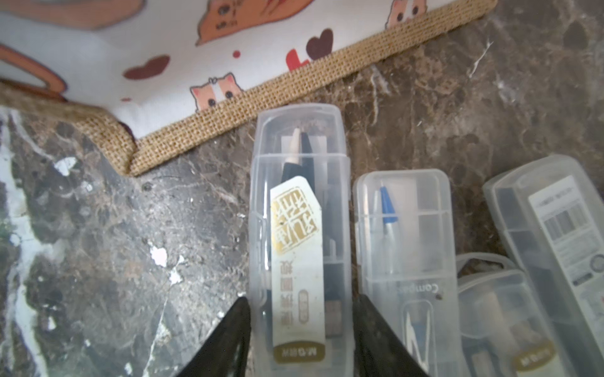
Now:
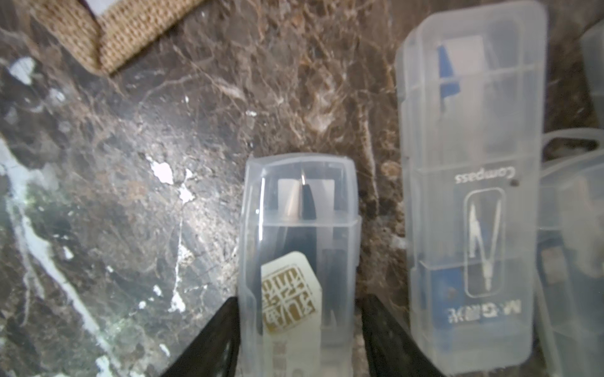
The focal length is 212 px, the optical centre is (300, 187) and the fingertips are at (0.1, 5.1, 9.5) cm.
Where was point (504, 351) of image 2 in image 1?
out of view
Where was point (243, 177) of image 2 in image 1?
[227, 266]
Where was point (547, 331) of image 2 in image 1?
out of view
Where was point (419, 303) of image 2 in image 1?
out of view
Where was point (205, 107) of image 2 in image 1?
[205, 207]
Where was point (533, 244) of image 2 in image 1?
[459, 348]
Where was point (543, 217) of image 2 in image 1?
[466, 326]
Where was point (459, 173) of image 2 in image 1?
[396, 285]
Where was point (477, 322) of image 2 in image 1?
out of view
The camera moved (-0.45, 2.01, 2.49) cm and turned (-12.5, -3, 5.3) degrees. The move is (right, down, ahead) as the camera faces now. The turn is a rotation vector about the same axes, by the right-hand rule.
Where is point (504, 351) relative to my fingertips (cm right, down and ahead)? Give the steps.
Same point in image 1: out of view, so can't triangulate
Estimated depth ≈ 8.6 cm
Right of the camera ≈ 8.3 cm
Down from the camera ≈ 6.3 cm
Offset = (right, down, depth) - fingertips = (8.3, 6.3, 8.6) - (0.1, 5.1, 9.5) = (8.2, 1.2, -0.9) cm
Would closing now pinch that exact spot? no
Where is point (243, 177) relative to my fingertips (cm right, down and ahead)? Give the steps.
Same point in image 1: (227, 266)
Lens distortion: small, but non-square pixels can throw off triangulation
Estimated depth ≈ 9.0 cm
Right of the camera = (x - centre x) * depth / focal length = (243 - 300) * 9.0 / 212 = -2.4 cm
Down from the camera = (y - centre y) * depth / focal length = (177 - 187) * 9.0 / 212 = -0.4 cm
Offset = (right, down, depth) - fingertips = (-2.4, -0.4, 9.0) - (0.1, 5.1, 9.5) = (-2.5, -5.5, -0.5) cm
Would closing now pinch that exact spot? no
